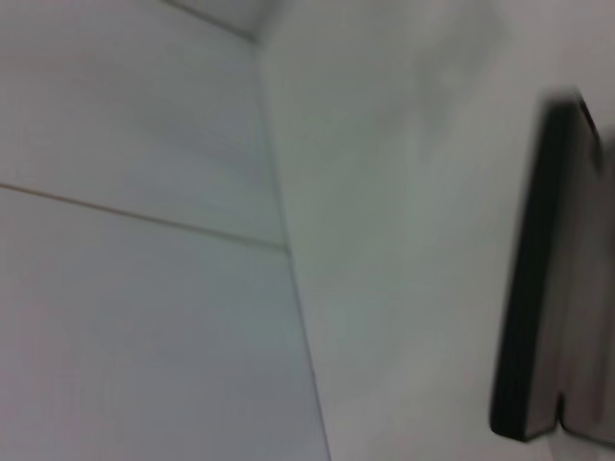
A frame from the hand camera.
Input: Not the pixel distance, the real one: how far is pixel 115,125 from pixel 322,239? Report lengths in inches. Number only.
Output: 8.8
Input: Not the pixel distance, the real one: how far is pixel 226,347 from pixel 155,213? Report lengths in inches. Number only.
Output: 5.3
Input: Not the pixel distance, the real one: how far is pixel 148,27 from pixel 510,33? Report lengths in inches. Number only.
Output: 17.4
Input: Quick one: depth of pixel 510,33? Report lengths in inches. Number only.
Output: 15.0
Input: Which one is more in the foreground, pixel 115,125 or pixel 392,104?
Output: pixel 392,104
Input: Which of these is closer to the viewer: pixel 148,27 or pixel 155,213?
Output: pixel 155,213
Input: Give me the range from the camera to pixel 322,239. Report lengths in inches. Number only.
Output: 20.3
